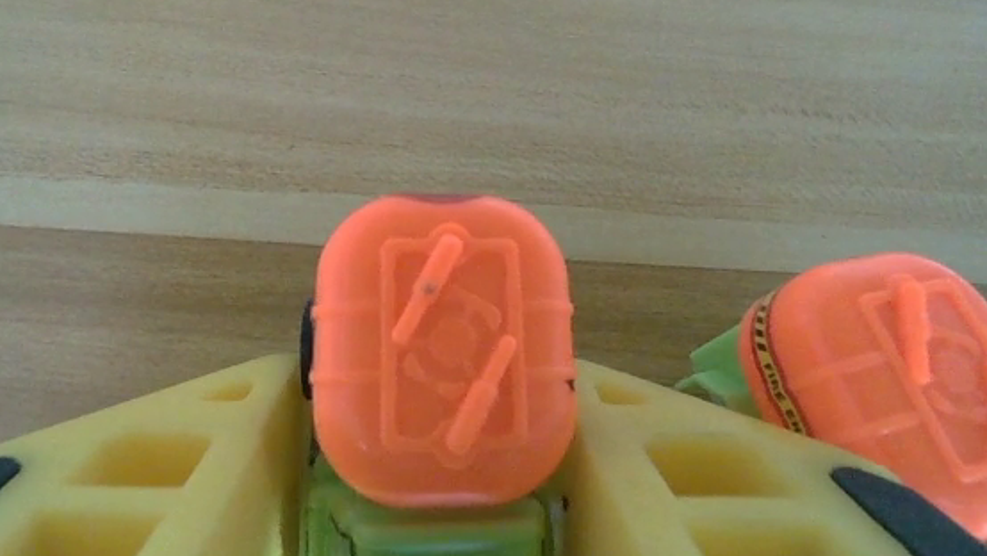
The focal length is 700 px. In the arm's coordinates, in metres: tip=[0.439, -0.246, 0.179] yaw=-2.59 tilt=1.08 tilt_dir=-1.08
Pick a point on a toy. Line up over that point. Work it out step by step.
Toy: at (442, 348)
Where the gripper would land: (425, 394)
Error right in the image ≈ -0.003 m
Error up in the image ≈ -0.004 m
Image right, in the arm's axes = (cos(yaw), sin(yaw)) = (cos(-2.59), sin(-2.59)) = (-0.852, -0.524)
Image up, in the arm's axes = (-sin(yaw), cos(yaw)) = (0.524, -0.852)
Move = error right × image right + error up × image up = -0.003 × (-0.852, -0.524) + (-0.004) × (0.524, -0.852) = (0.000, 0.005) m
Target = tip + move = (0.439, -0.246) + (0.000, 0.005) = (0.439, -0.241) m
Length of the move = √(0.000² + 0.005²) = 0.005 m
Already lined up (within 0.02 m)? 0.005 < 0.02, so yes
